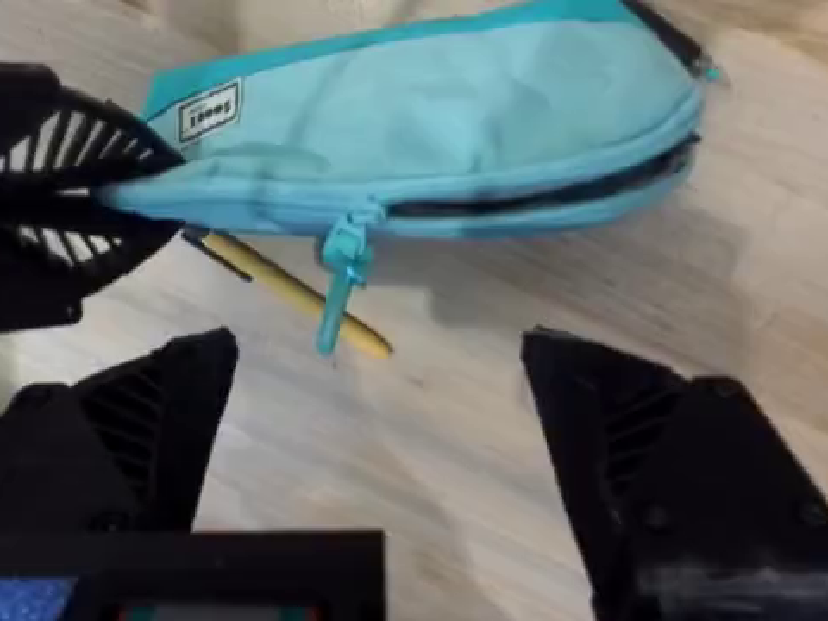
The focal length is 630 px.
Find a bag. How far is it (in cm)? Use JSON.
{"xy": [499, 121], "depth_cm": 19.7}
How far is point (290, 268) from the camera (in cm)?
33.2
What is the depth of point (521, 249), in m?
0.300
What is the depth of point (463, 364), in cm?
33.3
